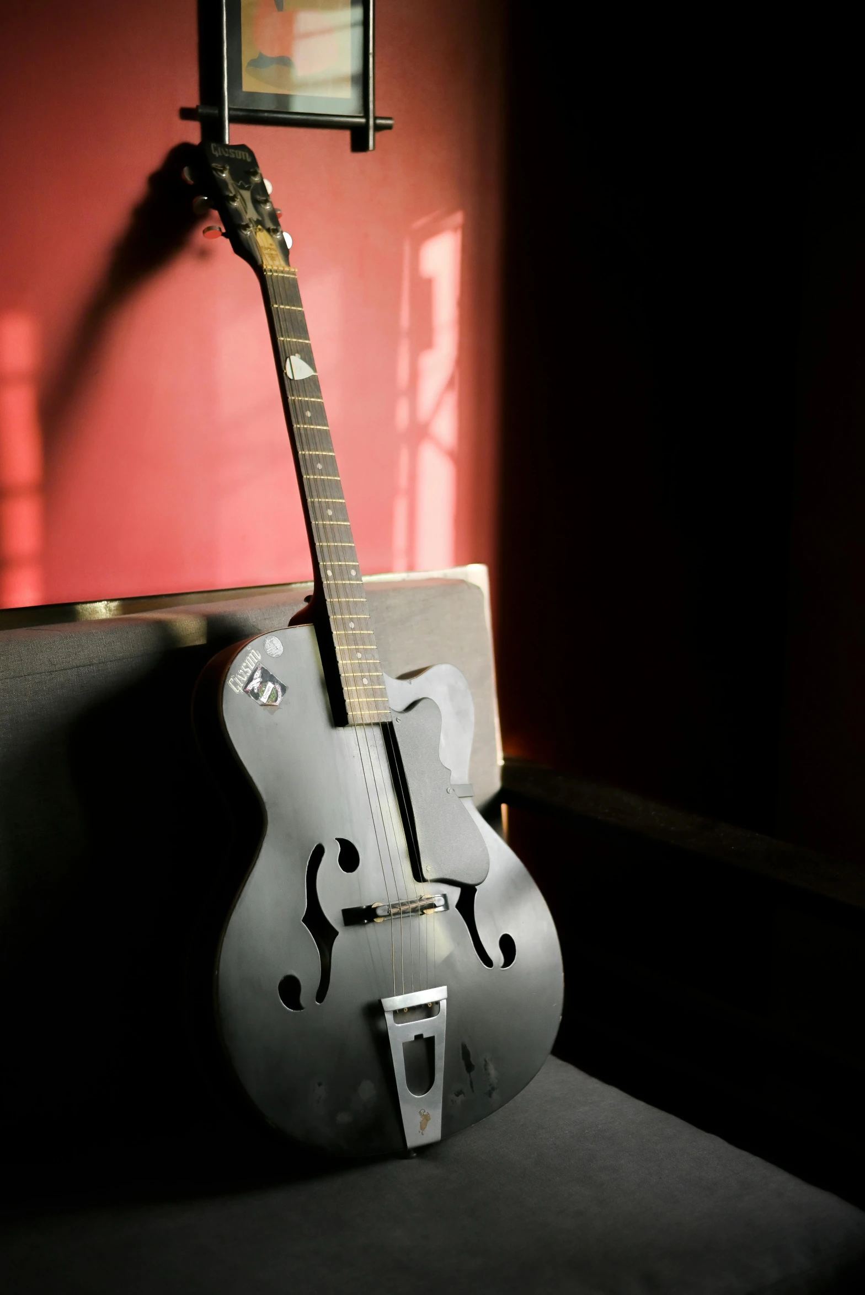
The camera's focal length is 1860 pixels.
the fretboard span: 47 cm.
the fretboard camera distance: 190 cm.
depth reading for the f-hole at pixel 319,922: 178 cm.
